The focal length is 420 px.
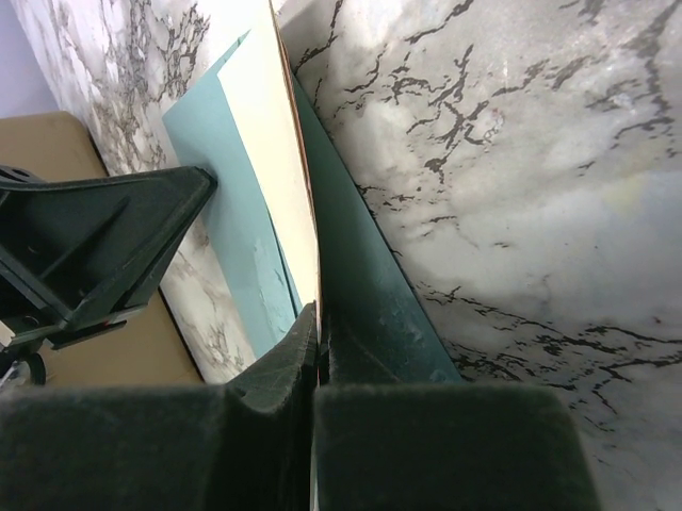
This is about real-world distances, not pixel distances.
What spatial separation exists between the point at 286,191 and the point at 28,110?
654 millimetres

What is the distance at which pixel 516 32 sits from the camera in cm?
6.6

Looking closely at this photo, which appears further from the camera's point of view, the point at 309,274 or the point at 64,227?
the point at 64,227

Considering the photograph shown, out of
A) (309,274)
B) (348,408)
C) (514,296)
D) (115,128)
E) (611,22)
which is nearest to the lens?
(348,408)

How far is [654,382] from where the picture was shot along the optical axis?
7.0 cm

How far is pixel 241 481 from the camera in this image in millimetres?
45

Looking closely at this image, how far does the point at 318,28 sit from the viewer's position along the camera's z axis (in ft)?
0.33

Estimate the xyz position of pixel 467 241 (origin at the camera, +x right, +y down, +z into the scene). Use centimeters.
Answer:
(2.7, -0.4, 9.1)

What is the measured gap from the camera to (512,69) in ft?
0.23

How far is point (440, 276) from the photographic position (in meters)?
0.10

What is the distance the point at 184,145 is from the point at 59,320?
100mm

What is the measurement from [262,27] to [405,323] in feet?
0.31

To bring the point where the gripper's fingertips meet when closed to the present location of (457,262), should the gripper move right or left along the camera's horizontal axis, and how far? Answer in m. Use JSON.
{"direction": "right", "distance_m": 0.032}

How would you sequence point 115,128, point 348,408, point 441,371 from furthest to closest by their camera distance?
point 115,128
point 441,371
point 348,408

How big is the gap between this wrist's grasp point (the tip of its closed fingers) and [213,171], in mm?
94

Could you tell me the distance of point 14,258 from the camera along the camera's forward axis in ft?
0.57

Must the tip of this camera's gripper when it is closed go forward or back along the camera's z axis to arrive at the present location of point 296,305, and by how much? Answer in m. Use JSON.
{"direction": "forward", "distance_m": 0.027}

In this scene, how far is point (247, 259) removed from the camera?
0.20m

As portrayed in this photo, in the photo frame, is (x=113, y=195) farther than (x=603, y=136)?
Yes

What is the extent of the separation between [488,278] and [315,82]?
6.7 centimetres

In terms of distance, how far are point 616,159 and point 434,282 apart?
5.1cm

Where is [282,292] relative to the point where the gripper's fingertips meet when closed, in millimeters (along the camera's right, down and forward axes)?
(-21, -5, 35)

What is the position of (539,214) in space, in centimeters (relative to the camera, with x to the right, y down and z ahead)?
(3.5, -0.8, 7.5)

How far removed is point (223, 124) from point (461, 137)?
0.12 meters

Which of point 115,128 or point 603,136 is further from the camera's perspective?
point 115,128

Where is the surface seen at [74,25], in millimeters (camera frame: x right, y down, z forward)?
(-201, -173, 306)

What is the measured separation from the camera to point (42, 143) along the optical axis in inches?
16.09
